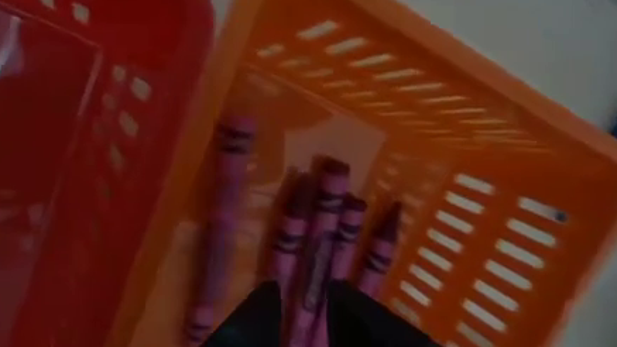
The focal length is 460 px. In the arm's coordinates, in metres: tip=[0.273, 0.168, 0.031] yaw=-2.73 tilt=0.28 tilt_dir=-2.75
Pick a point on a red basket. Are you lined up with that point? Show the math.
Red basket: pixel (20, 130)
Where the gripper would land: (263, 233)
Offset right in the image ≈ -0.065 m
Offset up in the image ≈ 0.035 m
Image right, in the arm's axes = (cos(yaw), sin(yaw)) = (cos(-2.73), sin(-2.73)) = (-0.916, -0.400)
Image up, in the arm's axes = (-sin(yaw), cos(yaw)) = (0.400, -0.916)
Move = offset right × image right + offset up × image up = -0.065 × (-0.916, -0.400) + 0.035 × (0.400, -0.916) = (0.074, -0.006) m
Target = tip + move = (0.273, 0.168) + (0.074, -0.006) = (0.347, 0.162) m
Length of the move = √(0.074² + (-0.006)²) = 0.074 m
Lined up (within 0.02 m)? 0.074 ≥ 0.02, so no
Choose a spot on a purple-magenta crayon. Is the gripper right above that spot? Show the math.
Purple-magenta crayon: pixel (308, 278)
Where the gripper would land: (263, 233)
Offset right in the image ≈ 0.014 m
Offset up in the image ≈ -0.016 m
Image right, in the arm's axes = (cos(yaw), sin(yaw)) = (cos(-2.73), sin(-2.73)) = (-0.916, -0.400)
Image up, in the arm's axes = (-sin(yaw), cos(yaw)) = (0.400, -0.916)
Move = offset right × image right + offset up × image up = 0.014 × (-0.916, -0.400) + (-0.016) × (0.400, -0.916) = (-0.019, 0.009) m
Target = tip + move = (0.273, 0.168) + (-0.019, 0.009) = (0.254, 0.177) m
Length of the move = √((-0.019)² + 0.009²) = 0.021 m
Lined up (within 0.02 m)? 0.021 ≥ 0.02, so no
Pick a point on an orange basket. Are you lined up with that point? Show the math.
Orange basket: pixel (513, 172)
Where the gripper would land: (263, 233)
Offset right in the image ≈ 0.070 m
Offset up in the image ≈ 0.020 m
Image right, in the arm's axes = (cos(yaw), sin(yaw)) = (cos(-2.73), sin(-2.73)) = (-0.916, -0.400)
Image up, in the arm's axes = (-sin(yaw), cos(yaw)) = (0.400, -0.916)
Move = offset right × image right + offset up × image up = 0.070 × (-0.916, -0.400) + 0.020 × (0.400, -0.916) = (-0.056, -0.046) m
Target = tip + move = (0.273, 0.168) + (-0.056, -0.046) = (0.217, 0.122) m
Length of the move = √((-0.056)² + (-0.046)²) = 0.072 m
Lined up (within 0.02 m)? 0.072 ≥ 0.02, so no
